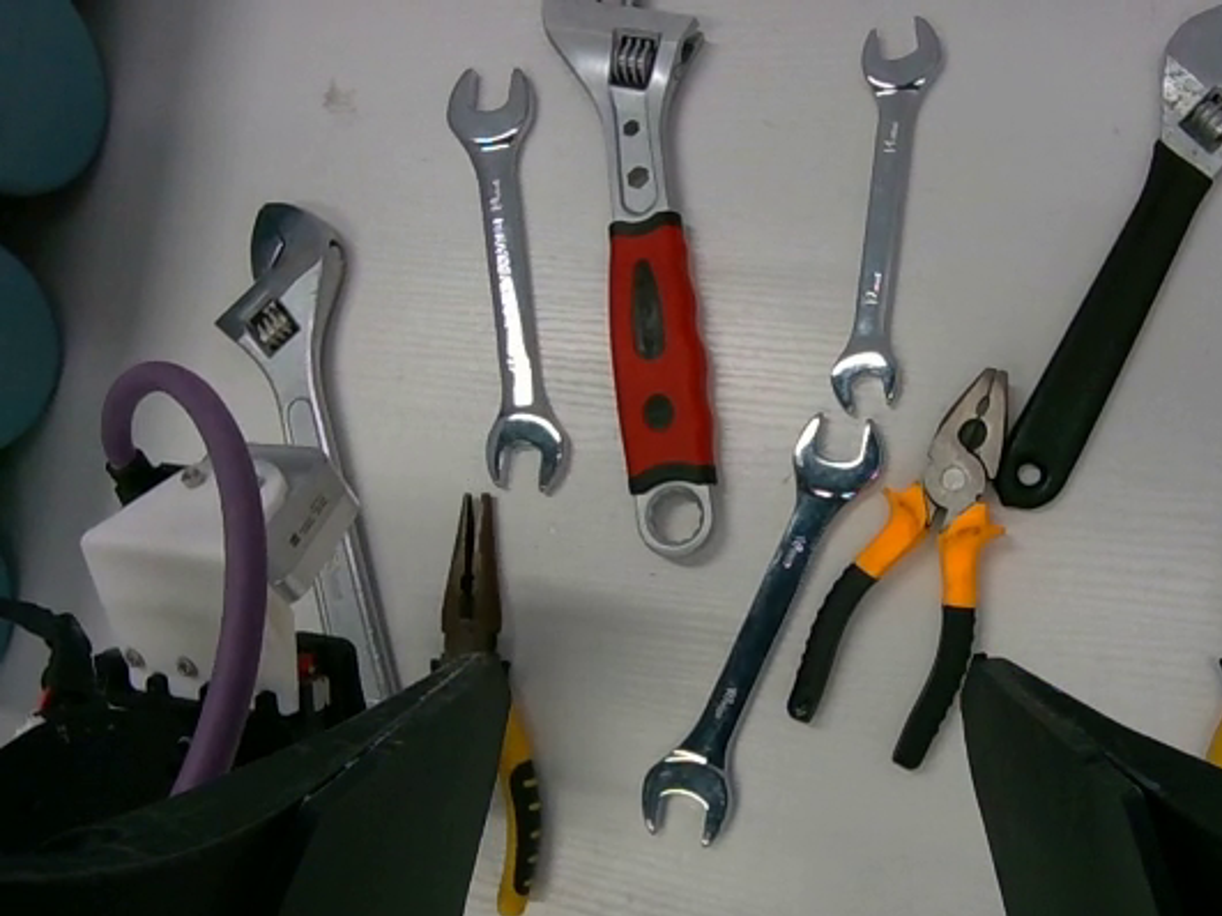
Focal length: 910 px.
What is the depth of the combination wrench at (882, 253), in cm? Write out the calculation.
Actual size ≈ 12.1 cm
Edges: (871, 375), (902, 57)
Apparent size = √((902 - 871)² + (375 - 57)²) = 320 px
Distance from the camera = focal length · actual size / apparent size = 910 · 12.1 / 320 = 34.4 cm
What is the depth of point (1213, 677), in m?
0.299
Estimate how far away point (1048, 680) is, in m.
0.312
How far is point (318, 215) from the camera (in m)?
0.397
